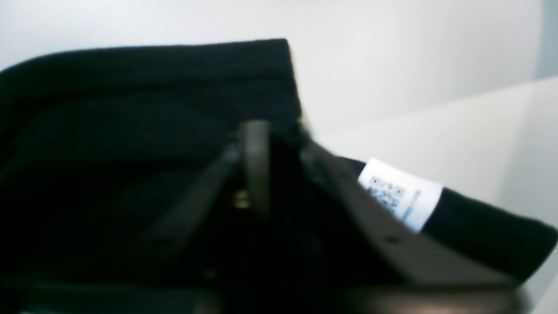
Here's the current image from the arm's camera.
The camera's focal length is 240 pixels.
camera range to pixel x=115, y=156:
112 mm
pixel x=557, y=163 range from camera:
137 mm
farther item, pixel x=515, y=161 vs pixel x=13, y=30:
pixel x=515, y=161
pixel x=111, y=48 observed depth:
113 mm
